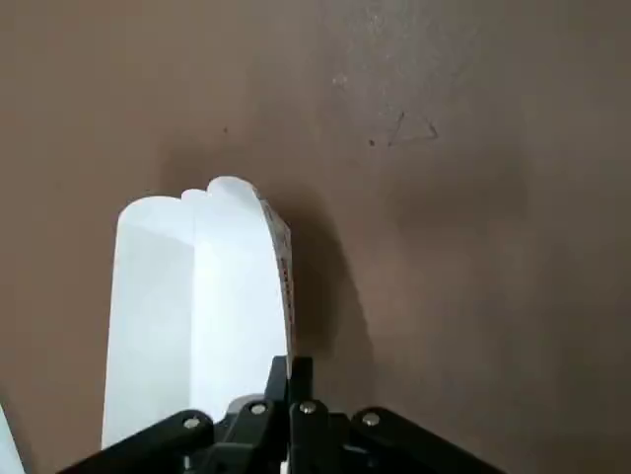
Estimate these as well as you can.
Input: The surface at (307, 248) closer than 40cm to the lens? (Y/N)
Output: Y
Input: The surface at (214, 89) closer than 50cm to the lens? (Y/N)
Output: Y
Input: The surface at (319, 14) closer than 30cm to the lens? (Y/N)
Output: Y
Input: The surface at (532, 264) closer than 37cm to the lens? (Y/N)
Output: Y
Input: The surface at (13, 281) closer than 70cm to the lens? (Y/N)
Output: Y
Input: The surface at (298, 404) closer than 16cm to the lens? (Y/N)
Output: Y
